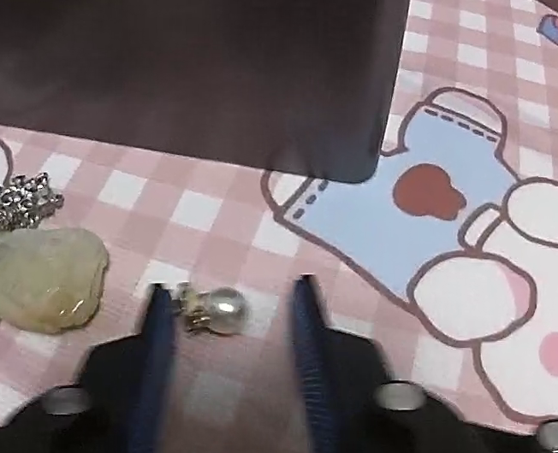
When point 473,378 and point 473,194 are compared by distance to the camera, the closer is point 473,378.
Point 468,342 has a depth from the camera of 13 centimeters.
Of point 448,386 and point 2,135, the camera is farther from point 2,135.
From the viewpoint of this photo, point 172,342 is 11 centimeters away.
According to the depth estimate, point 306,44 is 12 centimeters from the camera.
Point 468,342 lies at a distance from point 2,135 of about 16 centimeters.
